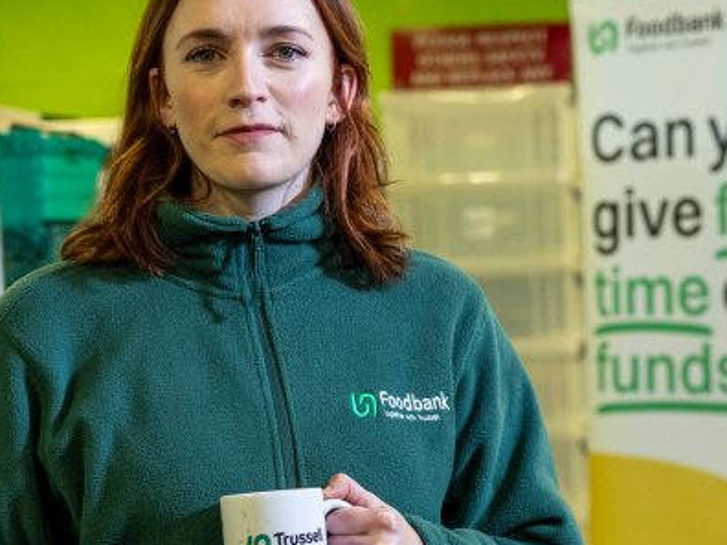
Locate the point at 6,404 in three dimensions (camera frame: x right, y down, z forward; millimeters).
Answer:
(-337, 125, 1636)

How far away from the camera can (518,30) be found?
975 centimetres

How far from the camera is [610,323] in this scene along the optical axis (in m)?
4.51

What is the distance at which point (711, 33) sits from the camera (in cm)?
437

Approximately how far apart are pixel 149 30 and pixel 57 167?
3044 millimetres

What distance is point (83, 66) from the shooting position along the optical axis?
33.4ft

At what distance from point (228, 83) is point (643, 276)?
9.55 ft

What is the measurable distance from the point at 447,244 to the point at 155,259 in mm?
4420

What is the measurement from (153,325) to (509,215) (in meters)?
4.46

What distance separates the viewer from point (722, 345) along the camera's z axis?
14.3 ft

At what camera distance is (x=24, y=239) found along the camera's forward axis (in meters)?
4.73

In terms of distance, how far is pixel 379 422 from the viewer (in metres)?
1.68

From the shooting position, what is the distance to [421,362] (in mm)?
1726

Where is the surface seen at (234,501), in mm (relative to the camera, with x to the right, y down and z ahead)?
(-112, 199, 1492)

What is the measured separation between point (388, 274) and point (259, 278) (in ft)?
0.44

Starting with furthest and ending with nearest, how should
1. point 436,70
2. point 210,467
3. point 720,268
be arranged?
point 436,70 → point 720,268 → point 210,467

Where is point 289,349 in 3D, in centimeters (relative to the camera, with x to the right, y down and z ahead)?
(-7, 8, 169)

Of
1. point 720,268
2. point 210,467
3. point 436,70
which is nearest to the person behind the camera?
point 210,467

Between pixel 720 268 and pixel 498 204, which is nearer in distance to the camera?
pixel 720 268

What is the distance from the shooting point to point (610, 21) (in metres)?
4.52

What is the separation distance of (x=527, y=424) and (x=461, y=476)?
3.8 inches

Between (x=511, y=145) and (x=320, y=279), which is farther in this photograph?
(x=511, y=145)

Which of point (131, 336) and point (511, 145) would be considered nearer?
point (131, 336)
